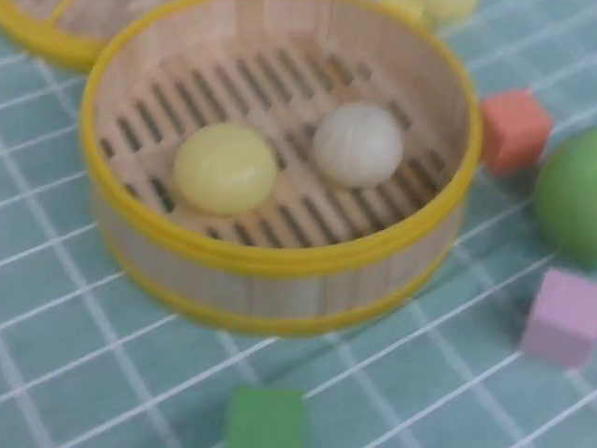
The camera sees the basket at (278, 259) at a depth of 39.4 cm.
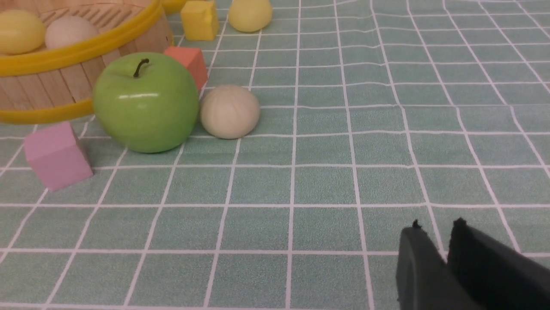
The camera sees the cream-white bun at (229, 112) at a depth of 33.0 cm.
